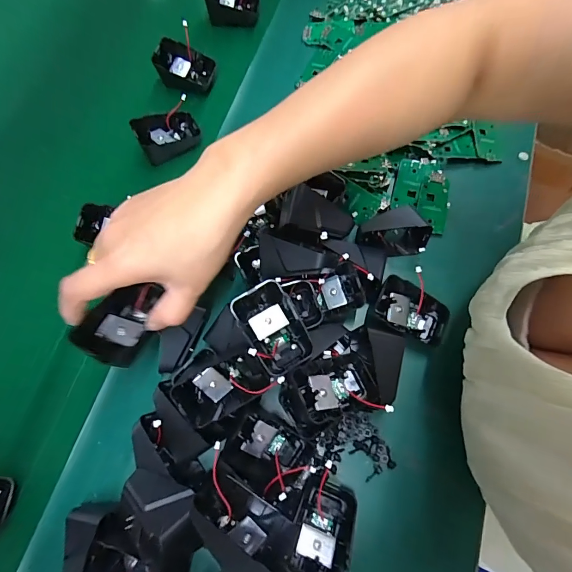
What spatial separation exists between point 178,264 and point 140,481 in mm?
173

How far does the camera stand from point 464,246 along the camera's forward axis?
367 millimetres

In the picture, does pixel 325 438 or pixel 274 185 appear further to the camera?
pixel 325 438

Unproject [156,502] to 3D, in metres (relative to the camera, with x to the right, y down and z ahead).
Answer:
(-0.091, 0.152, 0.252)

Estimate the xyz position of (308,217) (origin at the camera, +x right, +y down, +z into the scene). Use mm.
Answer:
(20, -62, 325)

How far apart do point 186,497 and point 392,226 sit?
27.7cm

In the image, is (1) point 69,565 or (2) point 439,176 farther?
(2) point 439,176

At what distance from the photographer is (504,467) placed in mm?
203

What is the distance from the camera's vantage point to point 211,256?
22.0 centimetres

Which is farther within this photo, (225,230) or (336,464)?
(336,464)

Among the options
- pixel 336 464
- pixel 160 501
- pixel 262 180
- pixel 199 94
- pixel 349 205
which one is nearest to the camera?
pixel 262 180

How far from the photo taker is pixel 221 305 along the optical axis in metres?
0.347

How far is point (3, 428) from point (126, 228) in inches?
62.57

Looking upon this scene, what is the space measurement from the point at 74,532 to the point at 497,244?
449mm

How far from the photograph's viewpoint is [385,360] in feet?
0.984

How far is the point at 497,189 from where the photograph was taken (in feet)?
1.253

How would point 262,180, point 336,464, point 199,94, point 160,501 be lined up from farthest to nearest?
point 199,94
point 336,464
point 160,501
point 262,180

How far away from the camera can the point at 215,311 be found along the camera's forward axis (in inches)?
13.64

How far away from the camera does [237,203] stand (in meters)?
0.211

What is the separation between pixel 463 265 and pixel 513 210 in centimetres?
8.3

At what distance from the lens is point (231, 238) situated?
0.218 m

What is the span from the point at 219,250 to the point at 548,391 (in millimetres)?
191

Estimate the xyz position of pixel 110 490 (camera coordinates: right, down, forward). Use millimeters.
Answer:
(-151, 175, 308)
